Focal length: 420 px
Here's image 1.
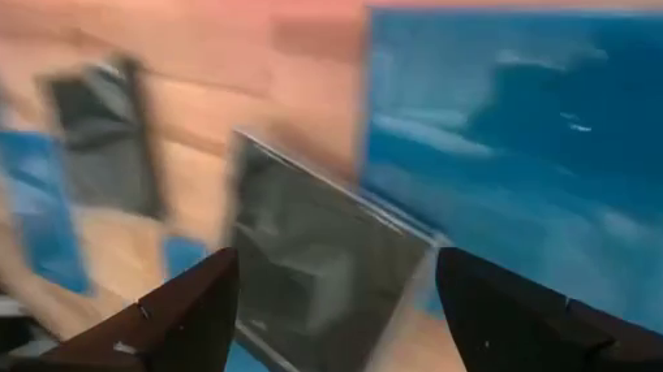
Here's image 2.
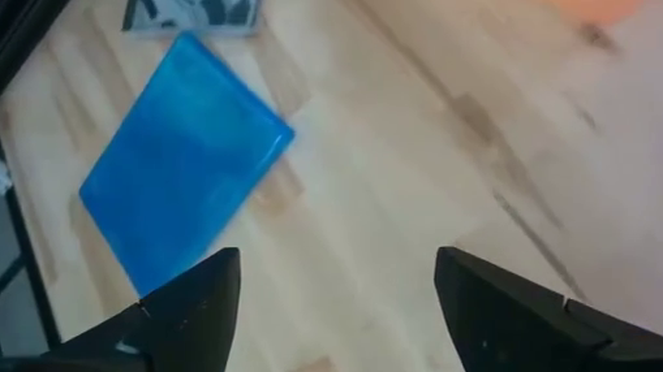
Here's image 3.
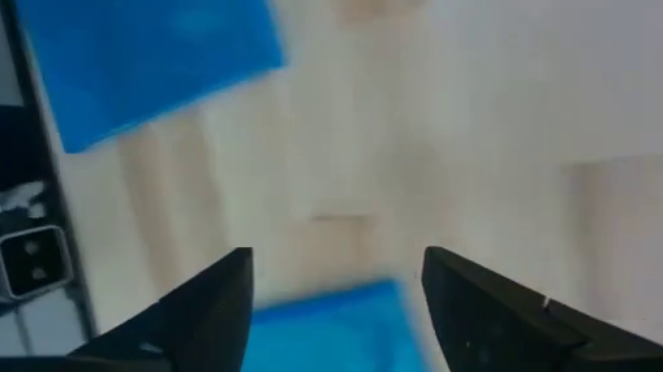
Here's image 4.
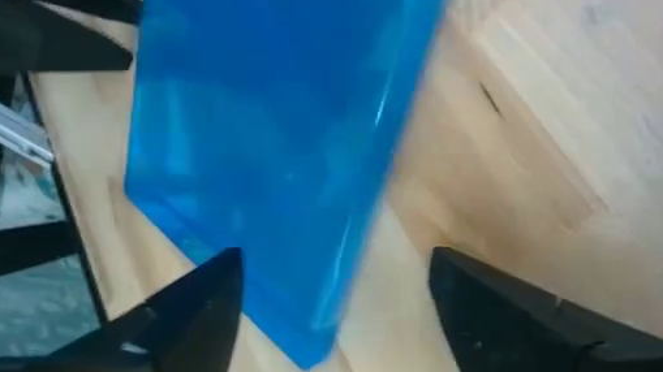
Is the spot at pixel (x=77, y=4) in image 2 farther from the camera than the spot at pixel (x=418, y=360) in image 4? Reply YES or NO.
YES
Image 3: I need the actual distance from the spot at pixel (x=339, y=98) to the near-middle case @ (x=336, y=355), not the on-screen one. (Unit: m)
0.15
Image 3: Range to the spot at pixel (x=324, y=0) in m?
0.21
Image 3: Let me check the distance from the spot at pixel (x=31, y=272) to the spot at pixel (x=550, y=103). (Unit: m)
0.34
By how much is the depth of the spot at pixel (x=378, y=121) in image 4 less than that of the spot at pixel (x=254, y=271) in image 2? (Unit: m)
0.17
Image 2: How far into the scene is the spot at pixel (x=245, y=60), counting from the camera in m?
0.31
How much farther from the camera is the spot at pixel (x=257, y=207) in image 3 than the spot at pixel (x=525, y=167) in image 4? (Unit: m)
0.15
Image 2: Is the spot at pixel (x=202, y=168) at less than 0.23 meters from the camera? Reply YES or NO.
NO
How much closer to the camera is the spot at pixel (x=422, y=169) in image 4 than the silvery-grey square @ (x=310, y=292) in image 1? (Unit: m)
0.14
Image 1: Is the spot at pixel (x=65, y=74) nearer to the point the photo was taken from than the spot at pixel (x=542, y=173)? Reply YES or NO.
NO
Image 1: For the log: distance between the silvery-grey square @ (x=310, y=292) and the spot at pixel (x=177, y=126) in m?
0.15
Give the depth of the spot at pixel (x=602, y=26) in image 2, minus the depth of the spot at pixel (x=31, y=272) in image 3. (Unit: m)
-0.08
